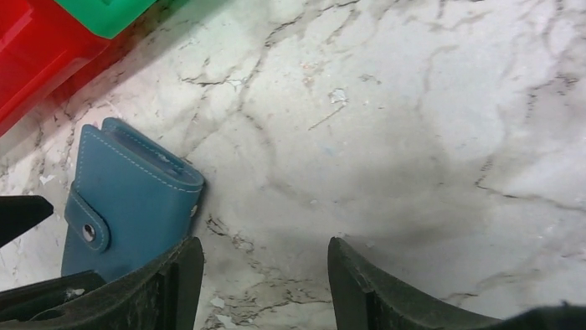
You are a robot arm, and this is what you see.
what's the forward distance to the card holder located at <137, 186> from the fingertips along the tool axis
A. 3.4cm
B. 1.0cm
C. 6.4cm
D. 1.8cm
A. 3.4cm
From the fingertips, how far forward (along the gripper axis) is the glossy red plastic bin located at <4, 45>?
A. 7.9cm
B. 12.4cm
A. 7.9cm
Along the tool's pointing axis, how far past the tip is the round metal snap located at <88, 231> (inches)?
1.1in
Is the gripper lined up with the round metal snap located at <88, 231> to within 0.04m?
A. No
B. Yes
A. No
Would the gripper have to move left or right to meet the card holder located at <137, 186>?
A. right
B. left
B. left
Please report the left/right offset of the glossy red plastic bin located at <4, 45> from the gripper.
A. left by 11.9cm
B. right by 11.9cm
A. left by 11.9cm
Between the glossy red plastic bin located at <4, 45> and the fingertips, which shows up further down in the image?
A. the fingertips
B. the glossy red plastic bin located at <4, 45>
A. the fingertips
